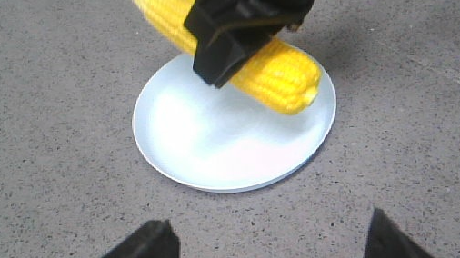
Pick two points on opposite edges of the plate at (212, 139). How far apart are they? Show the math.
Actual span ≈ 17.5 cm
Edge pixels: (133, 117), (327, 133)
Span in pixels = √((327 − 133)² + (133 − 117)²) = 195 px
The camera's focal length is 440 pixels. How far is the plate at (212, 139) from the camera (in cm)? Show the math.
Depth = focal length × actual span ÷ span in pixels = 440 × 17.5 ÷ 195 = 39.5 cm
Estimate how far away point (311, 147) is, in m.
0.376
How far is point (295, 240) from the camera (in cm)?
33.6
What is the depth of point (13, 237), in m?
0.364
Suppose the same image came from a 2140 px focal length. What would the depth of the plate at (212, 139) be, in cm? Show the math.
Depth = focal length × actual span ÷ span in pixels = 2140 × 17.5 ÷ 195 = 192.1 cm
